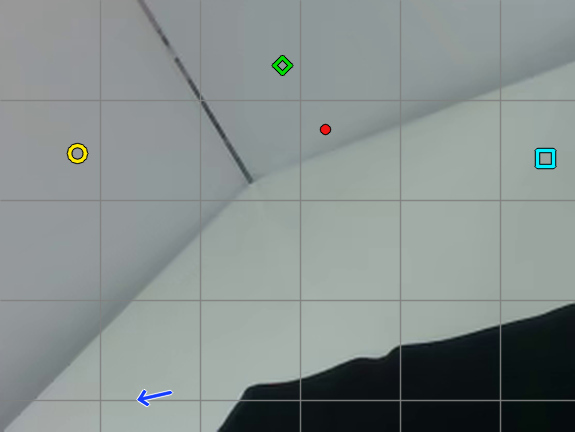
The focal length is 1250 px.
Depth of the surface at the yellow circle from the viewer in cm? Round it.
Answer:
~109 cm.
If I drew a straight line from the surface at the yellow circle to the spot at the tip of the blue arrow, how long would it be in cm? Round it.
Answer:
~30 cm.
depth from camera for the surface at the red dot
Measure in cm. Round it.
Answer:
~113 cm.
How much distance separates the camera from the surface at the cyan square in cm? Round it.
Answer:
~84 cm.
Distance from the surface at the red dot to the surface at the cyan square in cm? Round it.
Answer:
~33 cm.
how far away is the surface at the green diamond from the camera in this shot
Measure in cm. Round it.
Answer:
~111 cm.
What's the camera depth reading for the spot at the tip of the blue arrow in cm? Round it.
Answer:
~86 cm.
